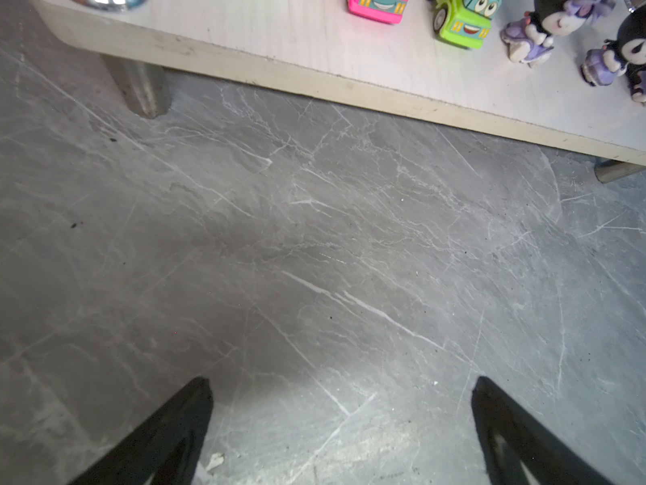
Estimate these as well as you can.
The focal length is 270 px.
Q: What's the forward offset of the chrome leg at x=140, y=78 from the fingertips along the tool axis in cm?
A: 8.2
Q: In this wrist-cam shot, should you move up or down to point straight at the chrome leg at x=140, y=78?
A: up
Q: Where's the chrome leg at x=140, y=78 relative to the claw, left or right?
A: left
